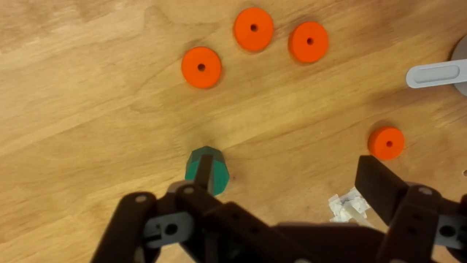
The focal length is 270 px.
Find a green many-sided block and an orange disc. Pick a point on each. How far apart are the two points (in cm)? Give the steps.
Green many-sided block: pixel (219, 172), depth ≈ 23.6 cm
Orange disc: pixel (201, 66), depth ≈ 24.8 cm
Offset across the image ≈ 9.9 cm
Depth offset = 24.8 - 23.6 = 1.2 cm
Distance = √(offset across the image² + depth offset²) = √(9.9² + 1.2²) = 10.0 cm
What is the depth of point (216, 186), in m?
0.239
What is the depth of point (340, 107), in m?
0.282
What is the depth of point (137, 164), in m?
0.263
